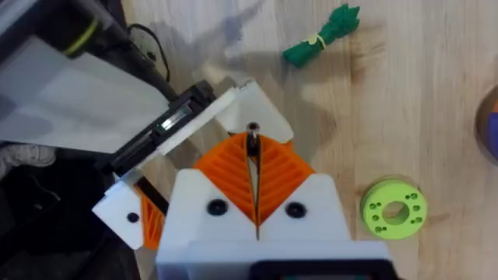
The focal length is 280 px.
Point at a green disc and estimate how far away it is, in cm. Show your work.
Position in the image: (391, 190)
Edges: (371, 187), (415, 231)
Span in the image = √((415 - 371)² + (231 - 187)²) = 62 px
Actual span ≈ 9.1 cm
Depth = focal length · actual span / span in the image = 280 · 9.1 / 62 = 41.1 cm
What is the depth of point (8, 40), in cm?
9.7
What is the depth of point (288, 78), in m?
0.383
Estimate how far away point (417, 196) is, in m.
0.396
